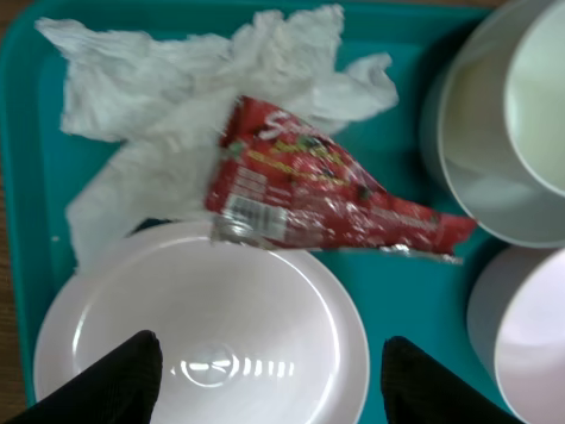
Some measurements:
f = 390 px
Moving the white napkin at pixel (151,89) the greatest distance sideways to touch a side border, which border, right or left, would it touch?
Right.
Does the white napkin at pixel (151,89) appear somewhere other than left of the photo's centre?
No.
